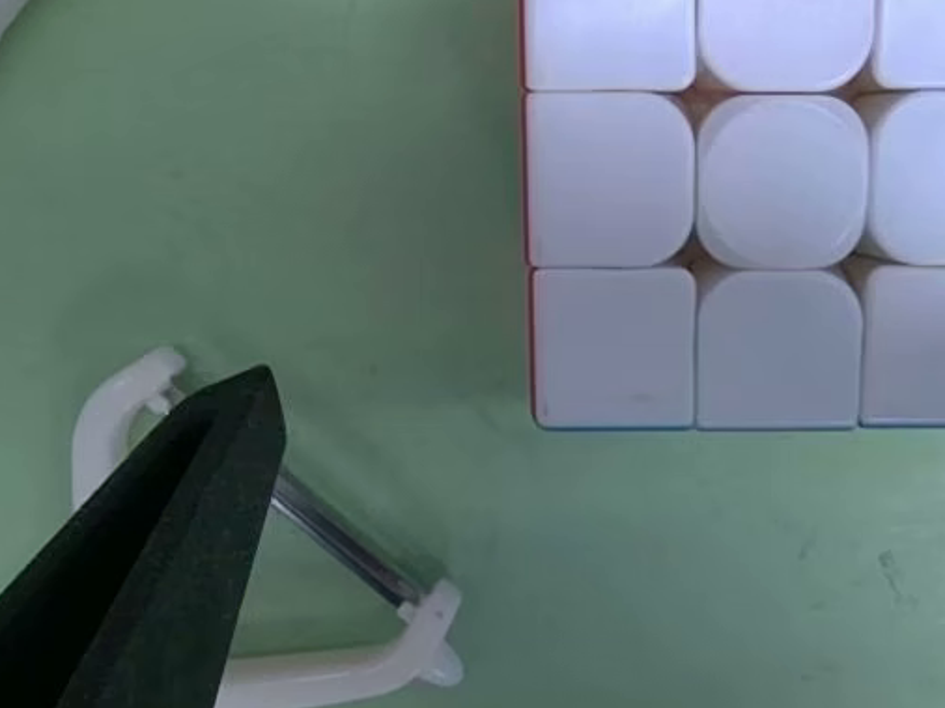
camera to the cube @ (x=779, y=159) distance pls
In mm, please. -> Roughly 134 millimeters.
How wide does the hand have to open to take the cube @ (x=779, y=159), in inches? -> Roughly 0.7 inches.
